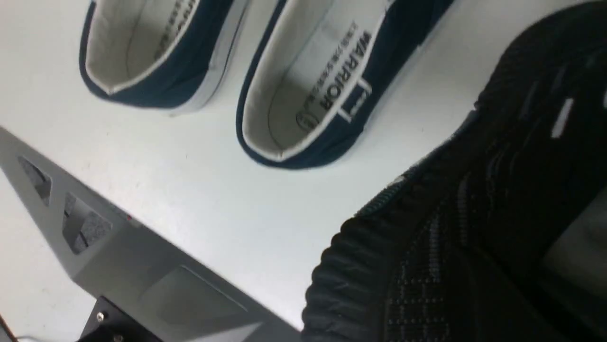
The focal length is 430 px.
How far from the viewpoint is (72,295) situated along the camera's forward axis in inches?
19.08

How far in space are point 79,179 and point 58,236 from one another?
173mm

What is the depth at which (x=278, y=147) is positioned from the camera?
0.799 feet

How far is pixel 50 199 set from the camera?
1.577 feet

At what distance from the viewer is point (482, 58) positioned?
266 millimetres

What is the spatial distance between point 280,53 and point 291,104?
0.033m

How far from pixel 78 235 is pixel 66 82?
0.215 metres

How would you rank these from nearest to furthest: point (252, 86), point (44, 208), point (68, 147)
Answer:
1. point (252, 86)
2. point (68, 147)
3. point (44, 208)

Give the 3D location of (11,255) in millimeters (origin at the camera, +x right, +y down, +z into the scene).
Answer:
(-344, 88, 492)

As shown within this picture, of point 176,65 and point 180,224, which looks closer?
point 176,65

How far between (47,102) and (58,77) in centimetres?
2.4

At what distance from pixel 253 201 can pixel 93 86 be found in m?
0.128

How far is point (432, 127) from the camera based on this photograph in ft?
0.913

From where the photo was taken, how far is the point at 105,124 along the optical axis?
34.3cm

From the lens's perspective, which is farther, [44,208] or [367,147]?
[44,208]

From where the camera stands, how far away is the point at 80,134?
0.351 metres

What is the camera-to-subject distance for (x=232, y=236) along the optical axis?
0.324 meters

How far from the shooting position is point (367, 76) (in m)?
0.222

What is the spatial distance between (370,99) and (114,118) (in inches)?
8.47

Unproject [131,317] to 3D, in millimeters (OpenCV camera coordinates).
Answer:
(-148, 112, 352)

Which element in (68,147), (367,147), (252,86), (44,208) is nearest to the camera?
(252,86)

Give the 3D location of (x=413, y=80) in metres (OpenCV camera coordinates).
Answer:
(0.065, -0.064, 0.278)

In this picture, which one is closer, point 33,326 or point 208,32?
point 208,32
